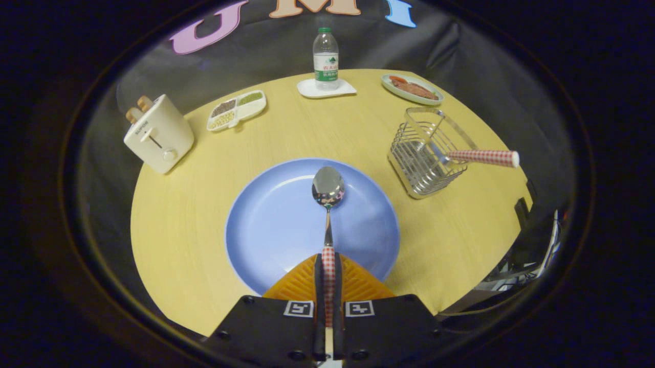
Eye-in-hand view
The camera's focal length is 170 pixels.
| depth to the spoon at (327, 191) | 196 mm |
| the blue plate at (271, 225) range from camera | 199 mm |
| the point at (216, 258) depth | 181 mm |
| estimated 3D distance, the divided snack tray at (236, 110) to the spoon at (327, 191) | 339 mm |
